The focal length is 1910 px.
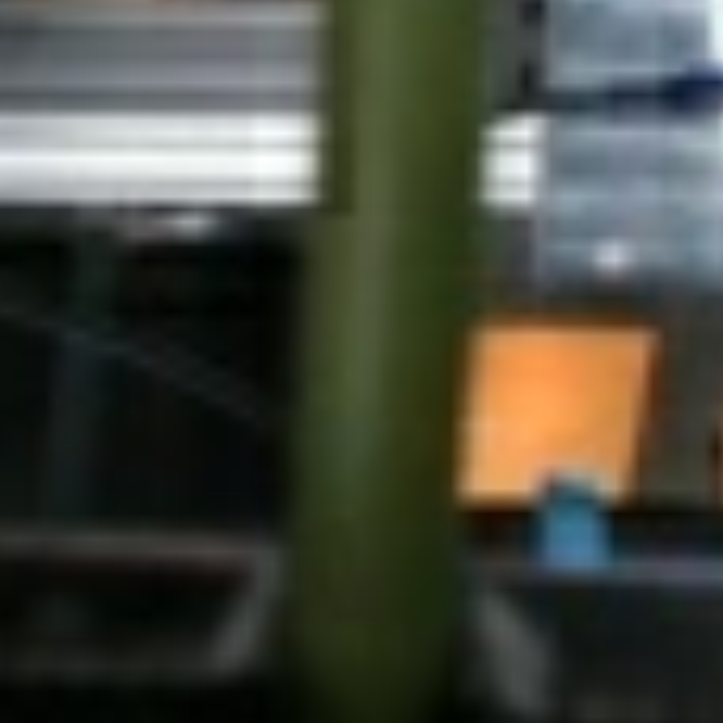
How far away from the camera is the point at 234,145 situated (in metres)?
0.63

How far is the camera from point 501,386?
2370 millimetres

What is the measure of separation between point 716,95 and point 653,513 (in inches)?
27.96

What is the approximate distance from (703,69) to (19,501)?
168.5 cm

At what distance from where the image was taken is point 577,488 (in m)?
1.16

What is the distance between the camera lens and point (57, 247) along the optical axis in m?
2.22

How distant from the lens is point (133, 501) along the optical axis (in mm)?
2099

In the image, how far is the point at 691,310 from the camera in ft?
7.43

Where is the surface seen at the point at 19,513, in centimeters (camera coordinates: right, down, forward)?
(-37.1, 16.5, 205.7)

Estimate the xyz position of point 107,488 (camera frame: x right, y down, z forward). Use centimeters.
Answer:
(-28.0, 14.0, 210.2)

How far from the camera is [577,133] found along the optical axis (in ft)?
1.88

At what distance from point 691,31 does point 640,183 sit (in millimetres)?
87

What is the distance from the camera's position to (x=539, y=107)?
49.0 cm

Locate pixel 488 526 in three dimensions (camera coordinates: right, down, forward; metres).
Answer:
(0.076, 0.099, 1.152)

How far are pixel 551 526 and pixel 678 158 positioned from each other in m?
0.59

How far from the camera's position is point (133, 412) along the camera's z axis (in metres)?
2.16

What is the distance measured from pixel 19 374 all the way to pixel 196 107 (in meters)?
1.57
